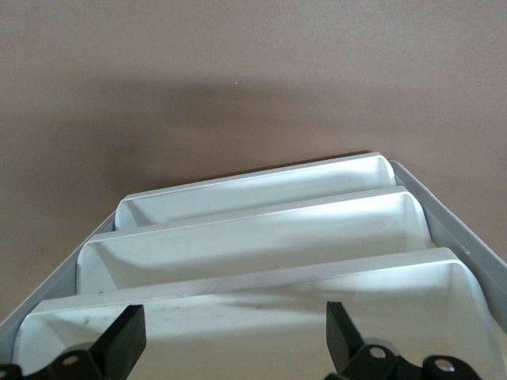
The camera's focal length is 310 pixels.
<question>Which way and how far, on each of its three axes, should the hand travel to reach the drawer located at (253,317), in cm? Digits only. Positive means right and down and forward.</question>
<answer>1, 1, 1</answer>
